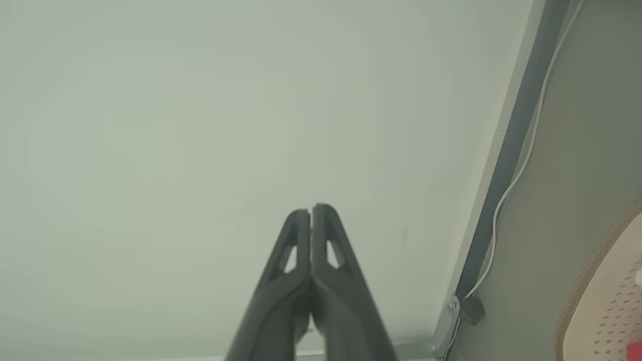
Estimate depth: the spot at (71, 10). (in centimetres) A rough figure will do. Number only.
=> 59
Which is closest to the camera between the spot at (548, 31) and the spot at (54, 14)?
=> spot at (54, 14)
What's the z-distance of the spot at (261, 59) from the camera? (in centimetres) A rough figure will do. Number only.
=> 68
